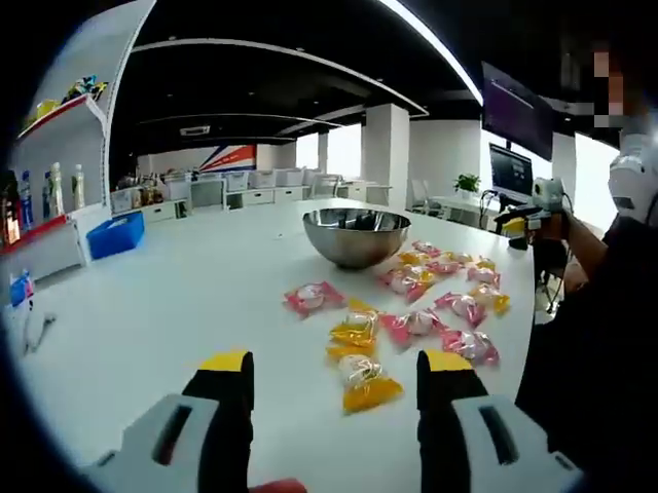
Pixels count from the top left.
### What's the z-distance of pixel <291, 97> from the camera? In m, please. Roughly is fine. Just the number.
3.65

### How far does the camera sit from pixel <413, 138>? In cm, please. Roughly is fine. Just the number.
456

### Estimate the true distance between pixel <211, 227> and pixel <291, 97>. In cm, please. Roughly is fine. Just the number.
434

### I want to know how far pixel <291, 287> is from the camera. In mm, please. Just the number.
328

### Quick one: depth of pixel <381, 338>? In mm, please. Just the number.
224

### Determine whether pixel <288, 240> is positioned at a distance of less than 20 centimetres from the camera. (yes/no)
no

